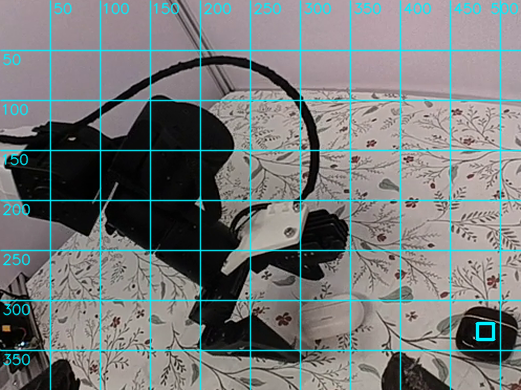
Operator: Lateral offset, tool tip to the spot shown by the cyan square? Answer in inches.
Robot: Estimate: 8 in to the right.
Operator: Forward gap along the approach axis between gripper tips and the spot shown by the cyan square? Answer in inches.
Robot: Still 4 in.
